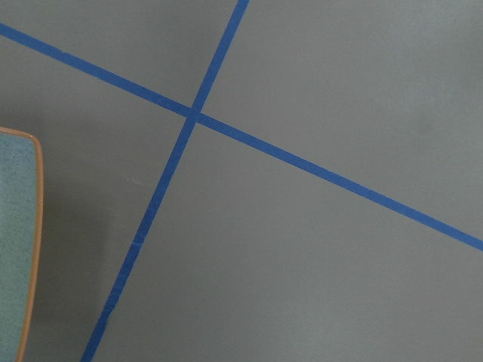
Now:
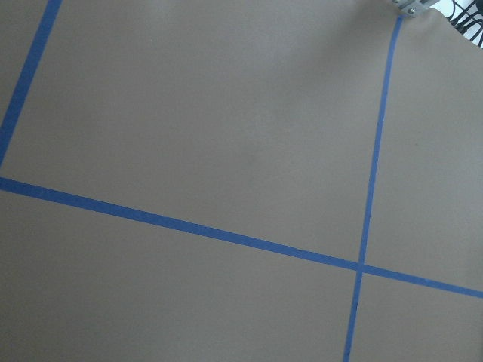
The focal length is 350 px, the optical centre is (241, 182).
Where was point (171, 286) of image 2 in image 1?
[324, 234]
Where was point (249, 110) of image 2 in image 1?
[437, 74]
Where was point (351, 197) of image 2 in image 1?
out of view
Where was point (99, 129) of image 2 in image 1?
[286, 78]
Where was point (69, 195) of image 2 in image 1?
[252, 134]
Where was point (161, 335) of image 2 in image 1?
[306, 276]
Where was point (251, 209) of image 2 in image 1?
[417, 179]
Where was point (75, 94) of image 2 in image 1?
[271, 43]
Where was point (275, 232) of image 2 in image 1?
[439, 208]
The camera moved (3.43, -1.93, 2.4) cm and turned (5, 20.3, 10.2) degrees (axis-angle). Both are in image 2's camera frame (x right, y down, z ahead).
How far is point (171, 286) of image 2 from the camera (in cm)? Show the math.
Same point in image 1: (324, 234)
Lens distortion: small
Without the rotation = (324, 234) rotated by (-5, -20.3, -10.2) degrees = (210, 260)
Shift in x = 210 − 171 = 39 px
Pixels from centre = 210 − 241 = -31 px
Depth = (focal length × move right − pixels from centre × move ahead) ÷ shift = (350 × 3.43 − (-31) × 2.4) ÷ 39 = (1200.5 − (-74.4)) ÷ 39 = 1274.9 ÷ 39 = 32.7 cm
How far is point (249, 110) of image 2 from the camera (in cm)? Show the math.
Same point in image 1: (437, 74)
Lens distortion: small
Without the rotation = (437, 74) rotated by (-5, -20.3, -10.2) degrees = (278, 98)
Shift in x = 278 − 249 = 29 px
Pixels from centre = 278 − 241 = 37 px
Depth = (focal length × move right − pixels from centre × move ahead) ÷ shift = (350 × 3.43 − 37 × 2.4) ÷ 29 = (1200.5 − 88.8) ÷ 29 = 1111.7 ÷ 29 = 38.3 cm
